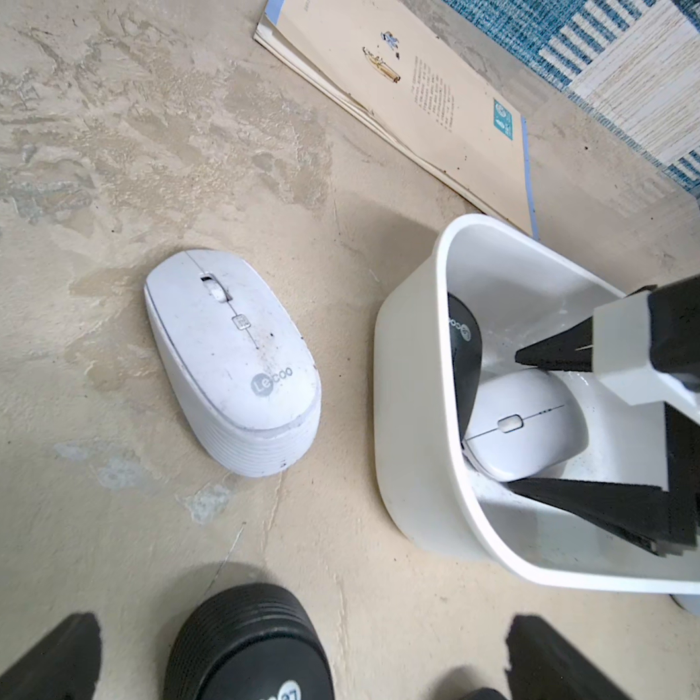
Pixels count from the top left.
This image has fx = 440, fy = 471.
Up or down in image to aim the fingers at the black mouse at (247, 689) = down
distance from fingertips to the white mouse at (525, 431) (centimetres) = 20.2
end effector approach distance the black mouse at (247, 689) (centimetres) = 2.2
left or right from the jaws to the black mouse at (247, 689) = left
